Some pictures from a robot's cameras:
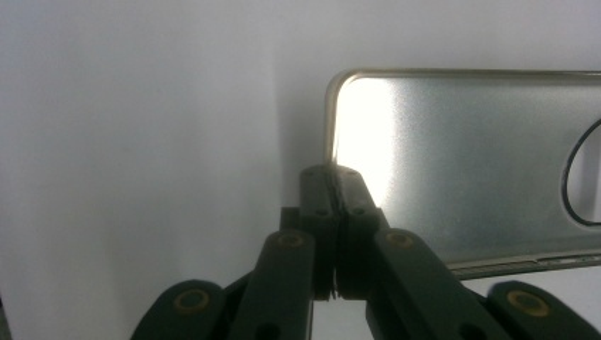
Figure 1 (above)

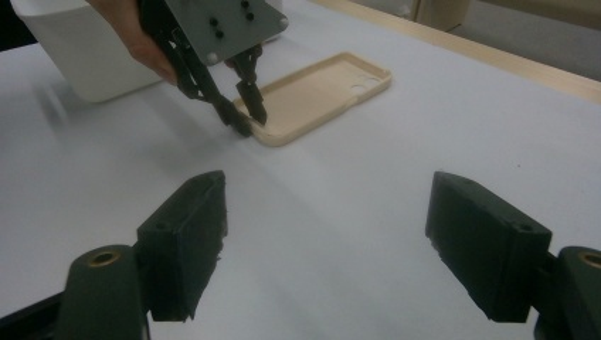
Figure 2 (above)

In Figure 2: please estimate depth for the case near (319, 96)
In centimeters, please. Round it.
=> about 33cm
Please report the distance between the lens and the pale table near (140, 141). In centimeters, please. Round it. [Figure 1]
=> about 12cm
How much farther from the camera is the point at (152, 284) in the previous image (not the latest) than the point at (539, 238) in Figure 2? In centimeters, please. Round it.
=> 7cm
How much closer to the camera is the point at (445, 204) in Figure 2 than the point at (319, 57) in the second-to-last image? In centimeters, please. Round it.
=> 4cm
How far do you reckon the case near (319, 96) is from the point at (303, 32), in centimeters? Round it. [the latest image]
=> about 17cm
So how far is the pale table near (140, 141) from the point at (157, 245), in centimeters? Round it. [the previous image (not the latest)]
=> about 4cm
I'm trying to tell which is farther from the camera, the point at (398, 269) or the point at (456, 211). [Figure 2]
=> the point at (398, 269)
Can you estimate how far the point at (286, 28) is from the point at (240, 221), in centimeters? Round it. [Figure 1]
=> about 8cm
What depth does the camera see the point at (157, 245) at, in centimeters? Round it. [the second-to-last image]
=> about 13cm
